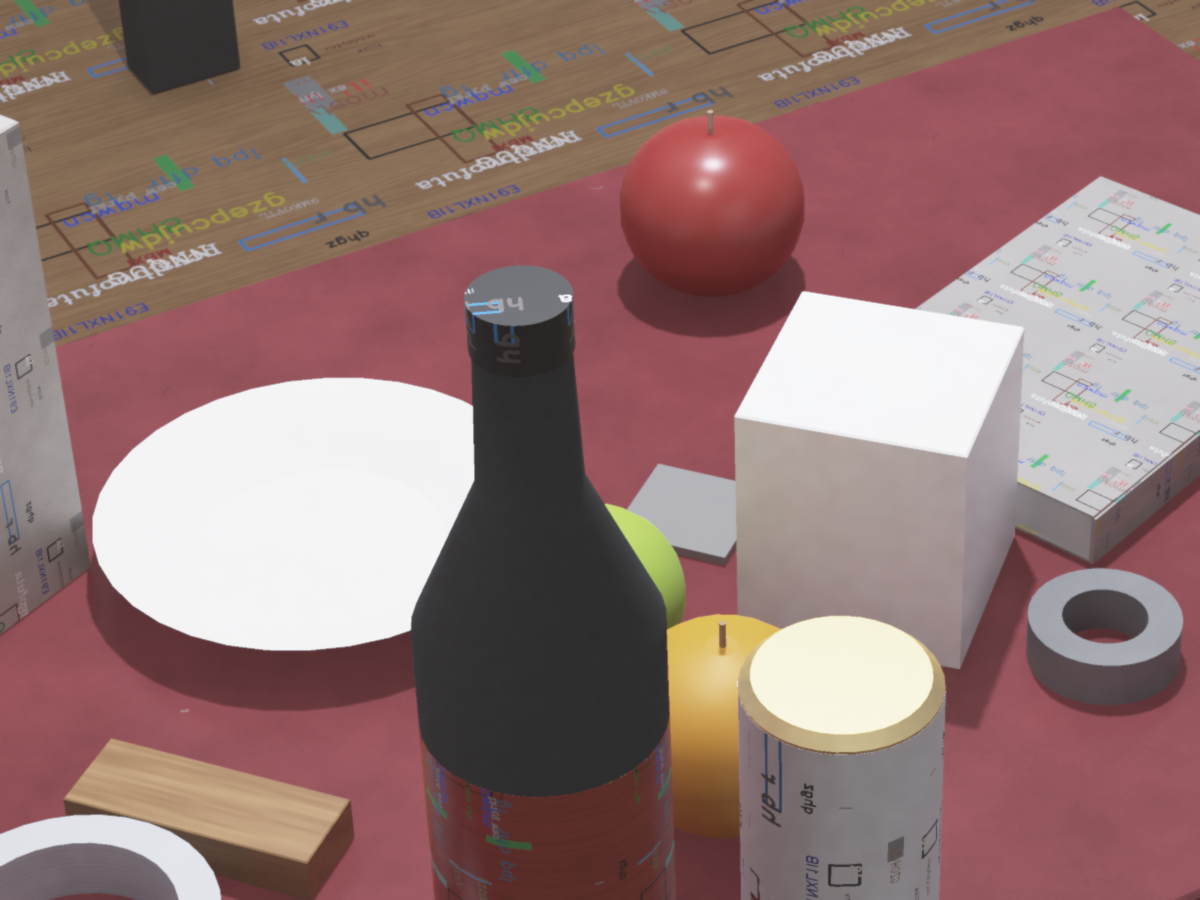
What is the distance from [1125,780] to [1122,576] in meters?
0.096

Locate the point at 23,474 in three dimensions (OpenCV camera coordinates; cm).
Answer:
(-21.9, 0.9, 125.8)

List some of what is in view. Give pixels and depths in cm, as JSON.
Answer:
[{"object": "block", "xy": [222, 815], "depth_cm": 116.4}, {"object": "box", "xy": [879, 470], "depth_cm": 120.0}]

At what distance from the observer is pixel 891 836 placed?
105.5 cm

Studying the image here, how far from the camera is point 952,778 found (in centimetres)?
119.3

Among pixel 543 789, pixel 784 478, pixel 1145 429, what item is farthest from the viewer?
pixel 1145 429

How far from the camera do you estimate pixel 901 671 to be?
1054 mm

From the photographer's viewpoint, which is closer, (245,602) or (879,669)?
(879,669)

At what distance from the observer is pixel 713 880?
1155mm

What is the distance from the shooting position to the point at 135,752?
1193 millimetres

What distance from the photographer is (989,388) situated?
121.5cm

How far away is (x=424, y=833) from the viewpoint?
118.0 cm

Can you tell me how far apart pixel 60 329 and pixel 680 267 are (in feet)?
4.873

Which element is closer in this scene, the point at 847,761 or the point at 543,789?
the point at 543,789

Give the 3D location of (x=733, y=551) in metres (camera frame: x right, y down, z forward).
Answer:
(0.052, 0.040, 1.304)

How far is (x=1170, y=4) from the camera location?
3.201 m

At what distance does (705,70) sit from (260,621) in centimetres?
192.1

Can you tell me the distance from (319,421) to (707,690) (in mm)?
292
